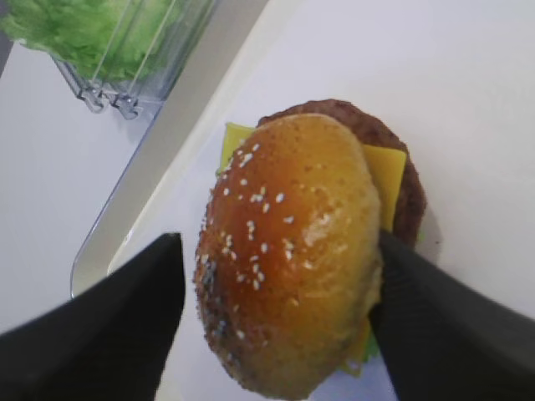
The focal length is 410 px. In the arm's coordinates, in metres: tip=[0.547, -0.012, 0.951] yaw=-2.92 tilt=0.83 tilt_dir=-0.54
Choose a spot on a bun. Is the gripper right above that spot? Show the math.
Bun: pixel (288, 271)
Spot straight below the gripper: (272, 275)
Gap right in the picture: about 0.014 m
Gap up in the picture: about 0.003 m
Picture right, in the arm's axes = (cos(yaw), sin(yaw)) = (cos(-2.92), sin(-2.92)) = (-0.976, -0.220)
Picture up, in the arm's axes = (-sin(yaw), cos(yaw)) = (0.220, -0.976)
Move = gap right * picture right + gap up * picture up = 0.014 * (-0.976, -0.220) + 0.003 * (0.220, -0.976) = (-0.013, -0.006) m
Target = tip + move = (0.547, -0.012) + (-0.013, -0.006) = (0.534, -0.018) m
Distance to move = sqrt((-0.013)^2 + (-0.006)^2) = 0.014 m
Lined up (within 0.02 m)? 0.014 < 0.02, so yes
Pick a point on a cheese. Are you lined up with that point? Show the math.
Cheese: pixel (385, 162)
Spot straight below the gripper: (272, 275)
Gap right in the picture: about 0.020 m
Gap up in the picture: about 0.039 m
Picture right, in the arm's axes = (cos(yaw), sin(yaw)) = (cos(-2.92), sin(-2.92)) = (-0.976, -0.220)
Picture up, in the arm's axes = (-sin(yaw), cos(yaw)) = (0.220, -0.976)
Move = gap right * picture right + gap up * picture up = 0.020 * (-0.976, -0.220) + 0.039 * (0.220, -0.976) = (-0.011, -0.042) m
Target = tip + move = (0.547, -0.012) + (-0.011, -0.042) = (0.536, -0.054) m
Distance to move = sqrt((-0.011)^2 + (-0.042)^2) = 0.043 m
Lined up (within 0.02 m)? 0.043 >= 0.02, so no
